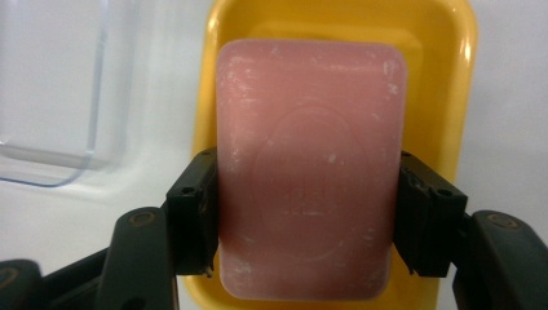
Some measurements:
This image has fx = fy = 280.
Q1. What's the distance between point (116, 190) and the pink soap bar at pixel (310, 160)? No need to be exact.
A1. A string stretched from point (116, 190) to the pink soap bar at pixel (310, 160) would measure 12 centimetres.

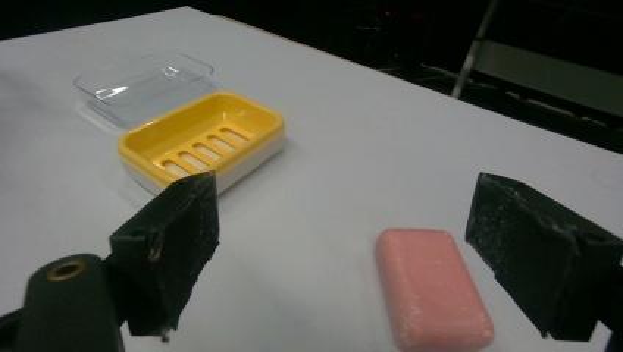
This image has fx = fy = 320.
Q2. What's the distance between point (143, 96) and the pink soap bar at pixel (432, 295)? No need to be exact.
A2. A string stretched from point (143, 96) to the pink soap bar at pixel (432, 295) would measure 38 centimetres.

